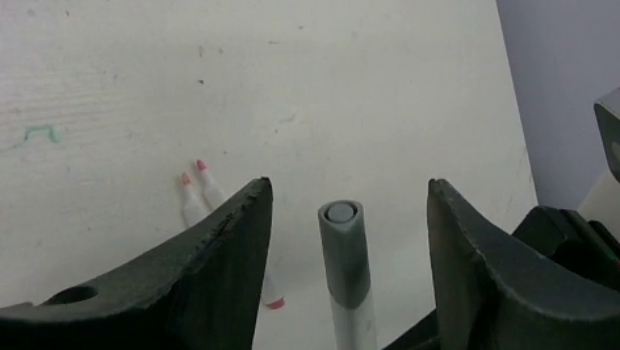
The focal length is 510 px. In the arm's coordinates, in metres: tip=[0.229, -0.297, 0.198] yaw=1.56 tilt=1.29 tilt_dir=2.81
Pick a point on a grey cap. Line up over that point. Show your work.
Grey cap: at (340, 216)
Where the gripper would land: (96, 225)
Error right in the image: about -0.014 m (measured parallel to the ground, though from here the point appears right of the landing spot)
Error up in the image: about -0.008 m
Image right, in the arm's axes = (cos(yaw), sin(yaw)) = (cos(1.56), sin(1.56)) = (0.011, 1.000)
Image up, in the arm's axes = (-sin(yaw), cos(yaw)) = (-1.000, 0.011)
Move = error right * image right + error up * image up = -0.014 * (0.011, 1.000) + (-0.008) * (-1.000, 0.011) = (0.008, -0.014) m
Goal = tip + move = (0.229, -0.297) + (0.008, -0.014) = (0.237, -0.311) m
Distance to move = sqrt(0.008^2 + (-0.014)^2) = 0.016 m
Lined up to begin with (within 0.02 m)? 0.016 < 0.02, so yes
